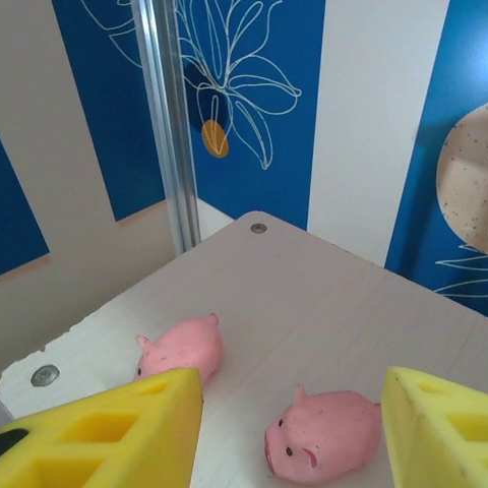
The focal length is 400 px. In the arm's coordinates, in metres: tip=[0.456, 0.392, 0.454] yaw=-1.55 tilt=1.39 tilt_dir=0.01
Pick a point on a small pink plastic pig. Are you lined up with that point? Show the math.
Small pink plastic pig: pixel (321, 436)
Going straight down, the gripper lands: below the image
Offset right in the image: about 0.014 m
Offset up in the image: about 0.022 m
Image right, in the arm's axes = (cos(yaw), sin(yaw)) = (cos(-1.55), sin(-1.55)) = (0.021, -1.000)
Image up, in the arm's axes = (-sin(yaw), cos(yaw)) = (1.000, 0.021)
Move = offset right * image right + offset up * image up = 0.014 * (0.021, -1.000) + 0.022 * (1.000, 0.021) = (0.022, -0.014) m
Target = tip + move = (0.456, 0.392) + (0.022, -0.014) = (0.478, 0.378) m
Length of the move = sqrt(0.022^2 + (-0.014)^2) = 0.026 m
Lined up (within 0.02 m)? 0.026 >= 0.02, so no
